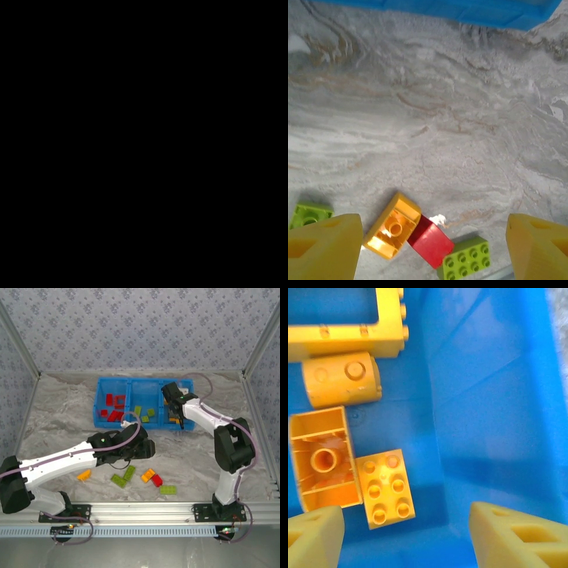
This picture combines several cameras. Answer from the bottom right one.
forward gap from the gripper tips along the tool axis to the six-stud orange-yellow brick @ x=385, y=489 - 4.9 centimetres
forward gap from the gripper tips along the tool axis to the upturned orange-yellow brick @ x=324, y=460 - 4.2 centimetres
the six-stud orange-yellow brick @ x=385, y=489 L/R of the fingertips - left
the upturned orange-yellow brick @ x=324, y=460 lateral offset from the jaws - left by 4.7 centimetres
